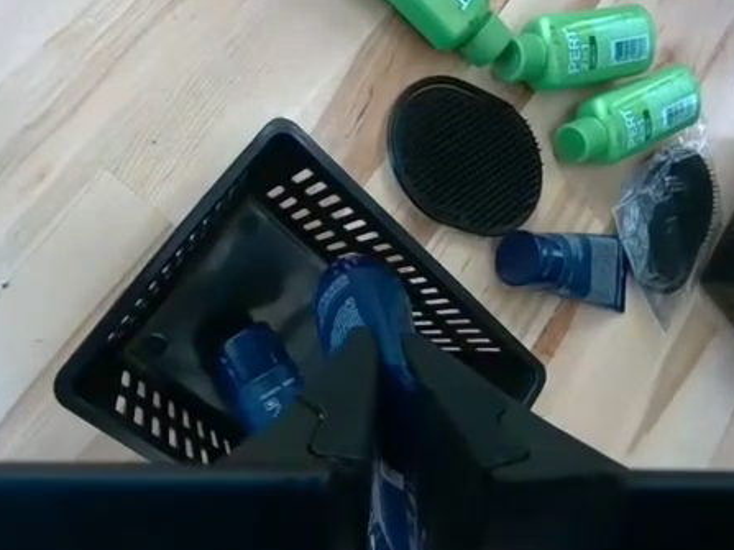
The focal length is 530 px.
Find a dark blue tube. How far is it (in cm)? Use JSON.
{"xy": [562, 266], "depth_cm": 27.1}
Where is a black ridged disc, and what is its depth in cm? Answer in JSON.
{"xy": [467, 156], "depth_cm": 26.8}
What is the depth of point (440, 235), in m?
0.27
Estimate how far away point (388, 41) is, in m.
0.25
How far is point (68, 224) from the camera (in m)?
0.20
